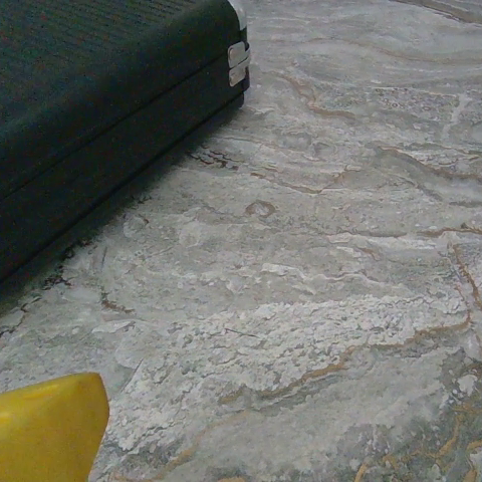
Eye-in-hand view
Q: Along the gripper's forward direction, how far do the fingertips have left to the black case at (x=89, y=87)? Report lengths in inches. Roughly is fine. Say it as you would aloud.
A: four inches
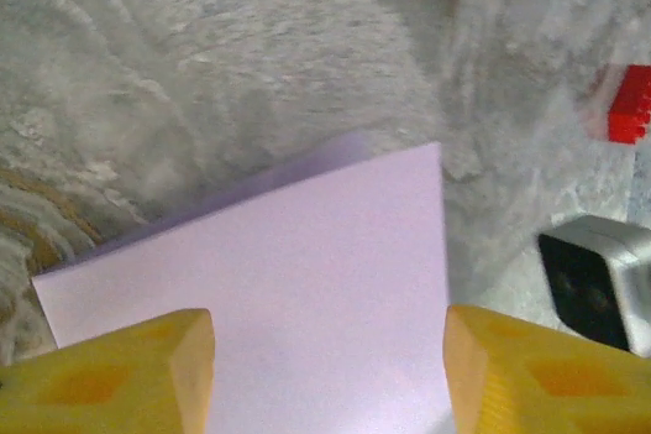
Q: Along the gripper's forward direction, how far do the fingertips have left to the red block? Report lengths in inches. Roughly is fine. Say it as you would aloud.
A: eleven inches
